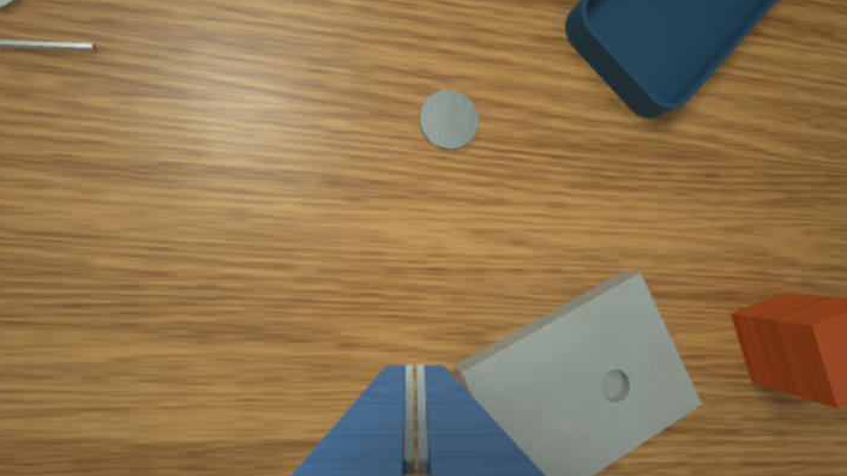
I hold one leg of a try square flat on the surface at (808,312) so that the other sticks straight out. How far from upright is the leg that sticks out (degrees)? 90 deg
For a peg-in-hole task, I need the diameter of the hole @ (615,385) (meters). 0.013 m
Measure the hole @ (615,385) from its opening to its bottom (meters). 0.004 m
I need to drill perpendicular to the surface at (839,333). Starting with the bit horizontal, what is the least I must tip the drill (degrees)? 90 deg
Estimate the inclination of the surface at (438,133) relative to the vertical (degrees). 90 deg
